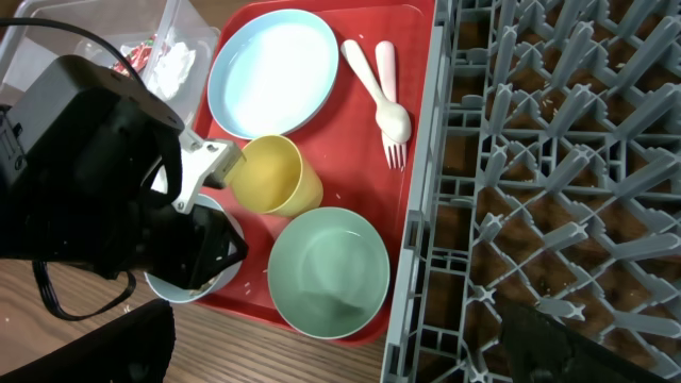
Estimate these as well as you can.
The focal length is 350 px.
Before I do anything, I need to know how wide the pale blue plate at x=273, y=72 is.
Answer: Maybe 18.5 cm.
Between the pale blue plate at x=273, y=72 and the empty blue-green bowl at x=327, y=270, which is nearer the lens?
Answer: Going with the empty blue-green bowl.
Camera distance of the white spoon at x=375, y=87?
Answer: Roughly 39.8 cm from the viewpoint.
